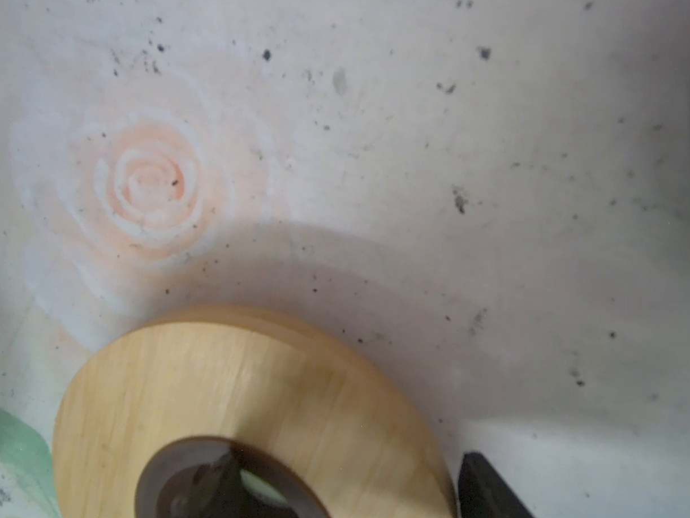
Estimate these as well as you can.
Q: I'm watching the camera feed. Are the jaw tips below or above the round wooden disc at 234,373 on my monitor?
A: Below.
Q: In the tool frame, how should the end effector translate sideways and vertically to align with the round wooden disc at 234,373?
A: 2.6 centimetres to the left / 2.5 centimetres up.
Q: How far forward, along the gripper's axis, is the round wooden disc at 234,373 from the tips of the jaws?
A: 0.7 centimetres.
